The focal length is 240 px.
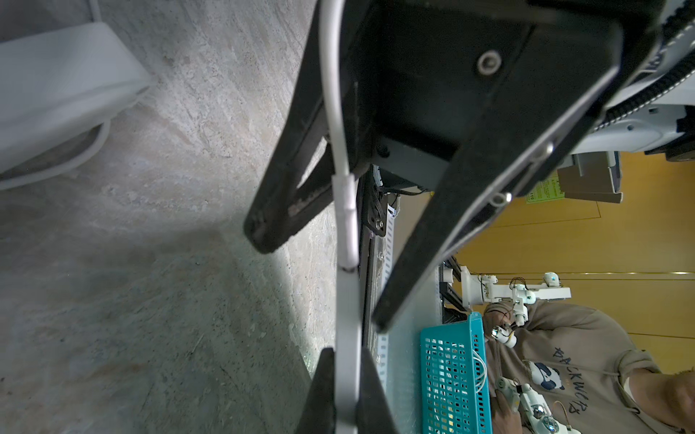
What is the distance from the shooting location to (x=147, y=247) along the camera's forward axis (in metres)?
0.139

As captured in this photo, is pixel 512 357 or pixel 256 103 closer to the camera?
pixel 256 103

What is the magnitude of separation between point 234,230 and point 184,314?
60 mm

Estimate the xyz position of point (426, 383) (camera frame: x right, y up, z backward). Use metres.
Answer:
(0.165, -0.301, -0.479)

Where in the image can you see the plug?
[346,225]

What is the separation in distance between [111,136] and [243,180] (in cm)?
8.1

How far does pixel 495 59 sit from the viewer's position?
69 millimetres

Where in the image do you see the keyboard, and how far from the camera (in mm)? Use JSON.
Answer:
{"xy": [348, 307], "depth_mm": 73}

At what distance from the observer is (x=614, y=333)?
0.719m

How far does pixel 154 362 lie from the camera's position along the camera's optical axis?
0.449 ft

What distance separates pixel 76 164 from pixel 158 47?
8.7 centimetres

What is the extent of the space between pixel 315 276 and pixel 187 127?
0.166m

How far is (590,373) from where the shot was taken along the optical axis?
0.692m

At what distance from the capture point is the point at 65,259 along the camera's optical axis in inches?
4.47

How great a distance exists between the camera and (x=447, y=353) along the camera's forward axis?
1.534 feet

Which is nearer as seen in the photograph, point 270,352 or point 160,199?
point 160,199

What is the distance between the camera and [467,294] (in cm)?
85.7

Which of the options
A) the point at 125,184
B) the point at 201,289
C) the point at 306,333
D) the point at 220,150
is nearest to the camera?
the point at 125,184

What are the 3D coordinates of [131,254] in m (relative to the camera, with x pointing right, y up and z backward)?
(-0.116, -0.017, -0.133)
